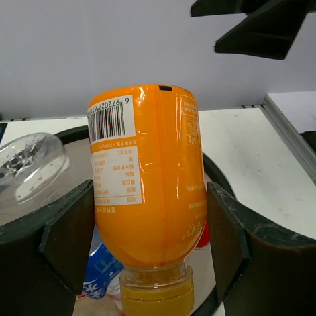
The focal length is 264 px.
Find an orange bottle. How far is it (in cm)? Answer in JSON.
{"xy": [147, 188], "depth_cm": 11.4}
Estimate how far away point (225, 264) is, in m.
0.092
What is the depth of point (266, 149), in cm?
61.6
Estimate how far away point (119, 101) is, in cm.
11.8
